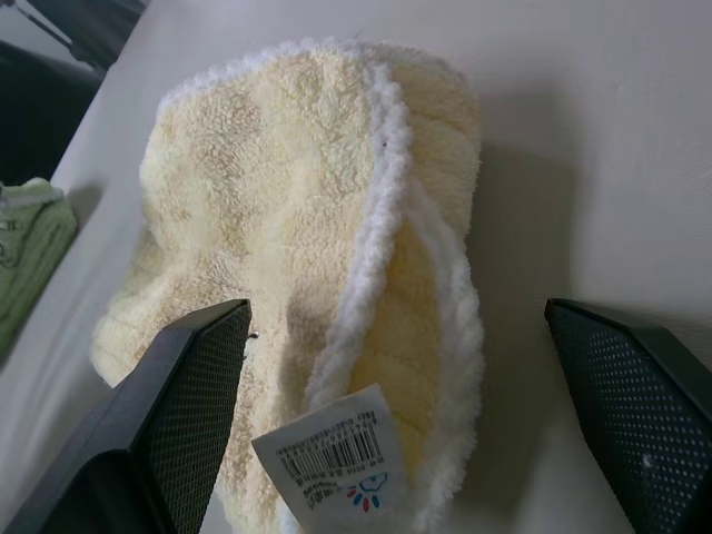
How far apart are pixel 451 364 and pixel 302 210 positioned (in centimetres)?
5.2

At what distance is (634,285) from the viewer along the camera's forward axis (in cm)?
8.9

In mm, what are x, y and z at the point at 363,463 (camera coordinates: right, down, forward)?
(2, 34, 77)

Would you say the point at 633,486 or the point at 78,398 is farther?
the point at 78,398

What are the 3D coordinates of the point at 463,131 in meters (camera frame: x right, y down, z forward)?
(0.027, -0.032, 0.102)

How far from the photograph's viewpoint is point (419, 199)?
9.3 cm

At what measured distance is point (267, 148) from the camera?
12.2cm

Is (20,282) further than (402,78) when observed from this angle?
Yes

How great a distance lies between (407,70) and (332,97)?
0.060 feet

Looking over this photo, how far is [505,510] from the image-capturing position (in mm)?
88

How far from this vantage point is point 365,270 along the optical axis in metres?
0.086

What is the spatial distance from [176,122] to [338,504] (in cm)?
12.9

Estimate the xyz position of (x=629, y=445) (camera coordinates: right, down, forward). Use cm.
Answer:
(4.6, 2.9, 7.1)

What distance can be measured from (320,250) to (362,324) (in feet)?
0.089

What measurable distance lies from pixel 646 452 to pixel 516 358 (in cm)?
3.4

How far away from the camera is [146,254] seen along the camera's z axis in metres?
0.167

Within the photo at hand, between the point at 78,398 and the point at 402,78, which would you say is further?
the point at 78,398

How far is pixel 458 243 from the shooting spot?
0.092 meters

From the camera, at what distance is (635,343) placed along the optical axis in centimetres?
6.9

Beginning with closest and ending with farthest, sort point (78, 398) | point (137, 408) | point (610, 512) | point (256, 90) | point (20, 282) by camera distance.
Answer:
1. point (137, 408)
2. point (610, 512)
3. point (256, 90)
4. point (78, 398)
5. point (20, 282)

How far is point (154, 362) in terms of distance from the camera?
6.9cm

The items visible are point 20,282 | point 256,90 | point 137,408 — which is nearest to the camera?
point 137,408

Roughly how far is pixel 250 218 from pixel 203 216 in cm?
2.6
